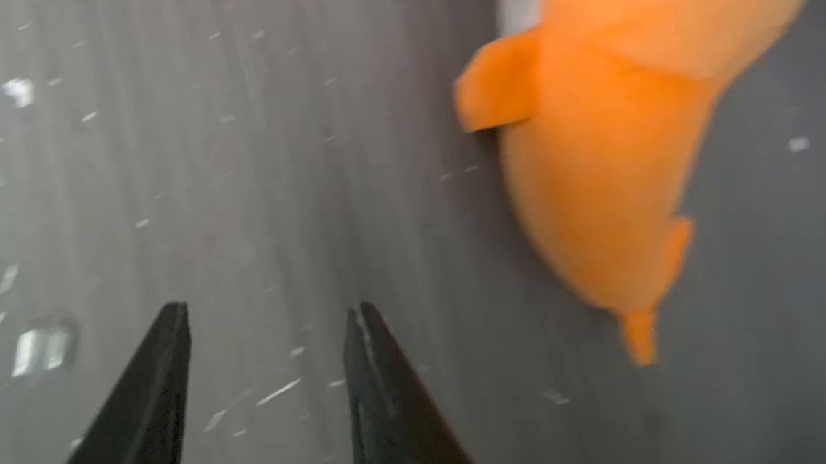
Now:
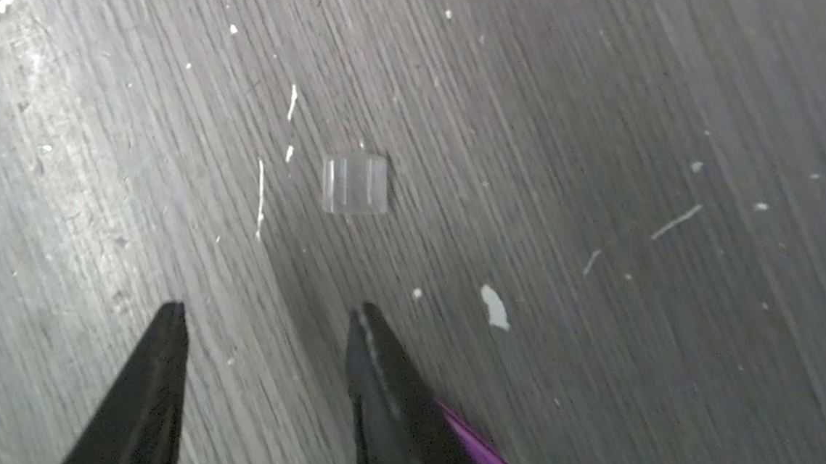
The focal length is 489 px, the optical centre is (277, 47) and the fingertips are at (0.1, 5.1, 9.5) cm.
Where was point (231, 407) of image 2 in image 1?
out of view
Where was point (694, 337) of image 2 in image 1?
out of view
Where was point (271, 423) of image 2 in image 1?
out of view
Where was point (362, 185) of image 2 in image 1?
[44, 354]
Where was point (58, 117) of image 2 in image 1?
out of view
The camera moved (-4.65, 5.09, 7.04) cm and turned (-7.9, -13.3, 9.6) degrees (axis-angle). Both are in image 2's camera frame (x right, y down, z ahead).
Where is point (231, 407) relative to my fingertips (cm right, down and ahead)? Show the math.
In image 1: out of view, so can't triangulate
Depth ~ 13.5 cm
Right of the camera ~ -1.2 cm
Down from the camera ~ 9.3 cm
Offset = (right, down, depth) - fingertips = (-1.2, 9.3, 13.5) - (0.1, 5.1, 9.5) = (-1.3, 4.2, 4.0) cm
If I closed now, would that point be between the fingertips? no
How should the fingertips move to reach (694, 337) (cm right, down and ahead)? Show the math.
In image 1: out of view, so can't triangulate
Depth ~ 13.6 cm
Right of the camera ~ 11.7 cm
Down from the camera ~ 7.6 cm
Offset = (right, down, depth) - fingertips = (11.7, 7.6, 13.6) - (0.1, 5.1, 9.5) = (11.6, 2.5, 4.1) cm
If I closed now, would that point be between the fingertips? no
